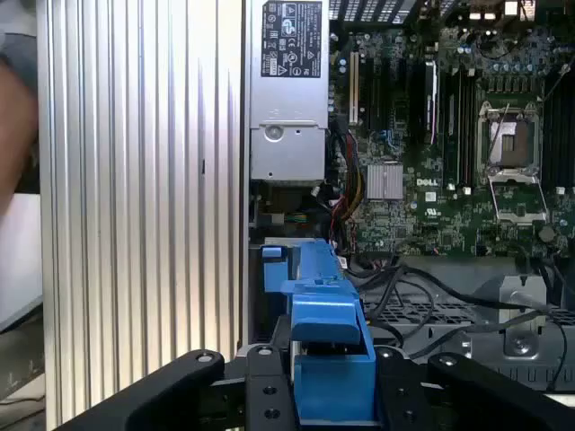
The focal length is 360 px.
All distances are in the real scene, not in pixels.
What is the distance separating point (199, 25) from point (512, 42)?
0.396 m

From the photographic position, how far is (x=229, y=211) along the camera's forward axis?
47.5cm

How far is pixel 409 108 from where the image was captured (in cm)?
43.8

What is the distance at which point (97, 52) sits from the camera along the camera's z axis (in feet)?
1.518

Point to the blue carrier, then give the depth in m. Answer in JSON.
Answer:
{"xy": [328, 341], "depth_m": 0.103}

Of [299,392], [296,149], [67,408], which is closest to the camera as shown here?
[299,392]

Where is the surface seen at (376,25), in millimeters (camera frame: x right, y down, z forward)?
(110, -237, 429)

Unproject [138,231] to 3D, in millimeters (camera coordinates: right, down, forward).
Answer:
(-197, 15, 472)

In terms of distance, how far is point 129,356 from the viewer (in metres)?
0.476

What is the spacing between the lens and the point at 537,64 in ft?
1.433

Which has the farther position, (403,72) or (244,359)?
(403,72)

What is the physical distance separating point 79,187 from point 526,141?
578 millimetres

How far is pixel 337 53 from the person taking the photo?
0.432m

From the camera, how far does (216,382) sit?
0.330ft

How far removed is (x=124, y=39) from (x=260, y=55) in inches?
10.61

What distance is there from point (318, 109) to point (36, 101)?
0.424m

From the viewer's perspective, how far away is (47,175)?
18.55 inches

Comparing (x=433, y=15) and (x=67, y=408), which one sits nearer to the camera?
(x=433, y=15)
